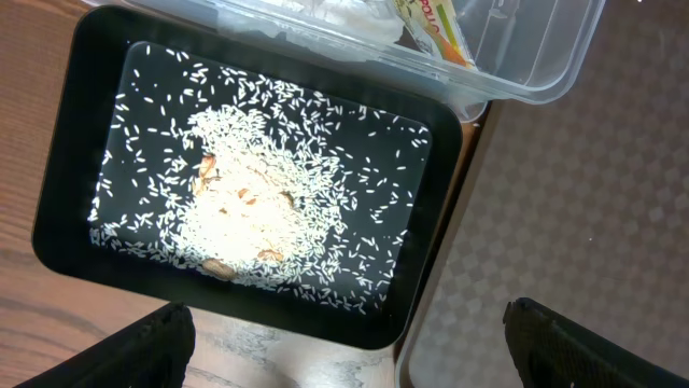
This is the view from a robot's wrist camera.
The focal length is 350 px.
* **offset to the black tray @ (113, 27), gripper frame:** 16.4 centimeters to the left, 7.1 centimeters up and 19.9 centimeters forward
